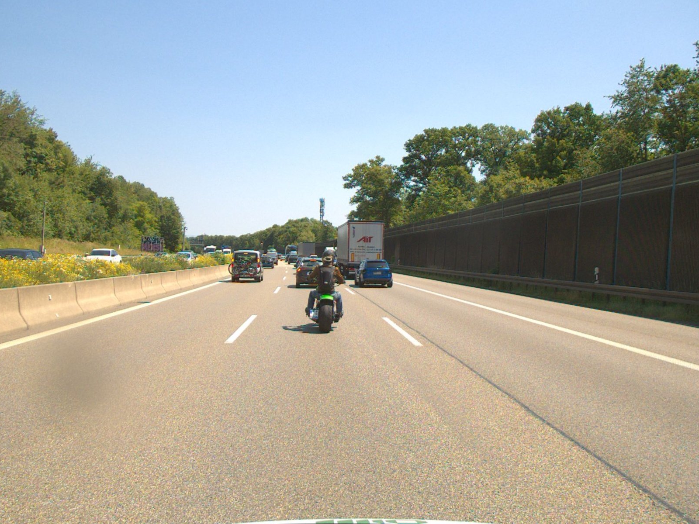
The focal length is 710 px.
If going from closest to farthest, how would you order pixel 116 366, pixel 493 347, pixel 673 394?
pixel 673 394
pixel 116 366
pixel 493 347

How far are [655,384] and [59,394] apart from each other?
23.2 ft

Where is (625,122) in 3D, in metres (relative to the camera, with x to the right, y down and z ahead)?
(30.64, -14.78, 78.87)

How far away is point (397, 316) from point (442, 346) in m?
6.53

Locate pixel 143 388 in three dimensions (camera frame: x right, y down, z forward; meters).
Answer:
(-2.37, 1.40, 8.09)

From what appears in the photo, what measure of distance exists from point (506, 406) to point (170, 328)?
9.31 m

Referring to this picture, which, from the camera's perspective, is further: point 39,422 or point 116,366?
point 116,366

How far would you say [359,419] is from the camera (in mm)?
6698

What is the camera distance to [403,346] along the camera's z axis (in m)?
12.4

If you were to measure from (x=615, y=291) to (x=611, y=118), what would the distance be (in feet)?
196

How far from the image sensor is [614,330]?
15.7 m

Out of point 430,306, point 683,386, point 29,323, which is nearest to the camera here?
point 683,386

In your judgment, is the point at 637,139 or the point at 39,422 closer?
the point at 39,422

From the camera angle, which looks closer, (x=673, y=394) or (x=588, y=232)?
(x=673, y=394)

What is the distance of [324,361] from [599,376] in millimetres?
3818

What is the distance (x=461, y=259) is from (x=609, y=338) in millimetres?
39039

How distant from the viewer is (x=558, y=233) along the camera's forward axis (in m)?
33.5

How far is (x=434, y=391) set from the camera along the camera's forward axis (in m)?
8.24

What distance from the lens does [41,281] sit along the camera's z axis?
17.4 m

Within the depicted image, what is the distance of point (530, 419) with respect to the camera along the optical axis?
6.77m

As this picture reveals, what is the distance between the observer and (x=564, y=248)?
32.7 meters

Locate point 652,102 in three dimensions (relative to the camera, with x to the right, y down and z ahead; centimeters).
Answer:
(3349, -1678, 7874)

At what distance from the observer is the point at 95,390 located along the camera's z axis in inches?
317
